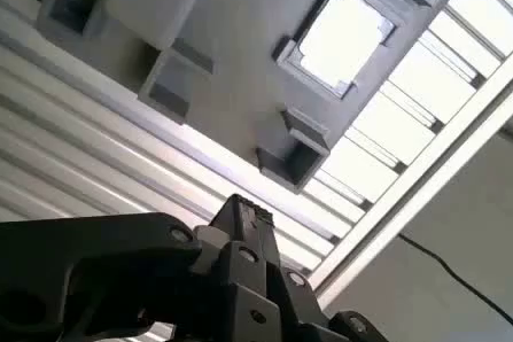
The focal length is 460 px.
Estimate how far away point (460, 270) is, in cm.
143.8
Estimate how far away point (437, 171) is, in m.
0.357
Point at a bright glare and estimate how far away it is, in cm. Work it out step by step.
Position in the image: (348, 30)
Opposite edges: (316, 20), (366, 60)
Size in the image = √((366 - 316)² + (60 - 20)²) = 64 px
True size ≈ 4.2 cm
Depth = focal length × true size / size in the image = 460 × 4.2 / 64 = 30.2 cm
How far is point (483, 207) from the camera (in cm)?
131.0
